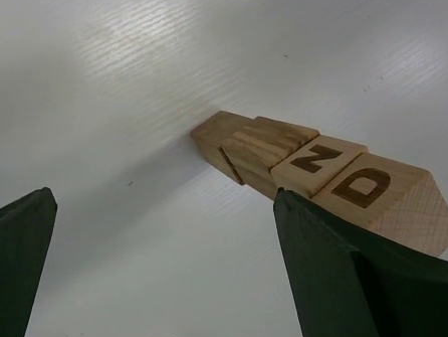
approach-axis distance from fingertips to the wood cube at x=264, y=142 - 46 mm
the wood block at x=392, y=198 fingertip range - 78 mm
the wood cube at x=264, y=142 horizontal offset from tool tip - right 49 mm
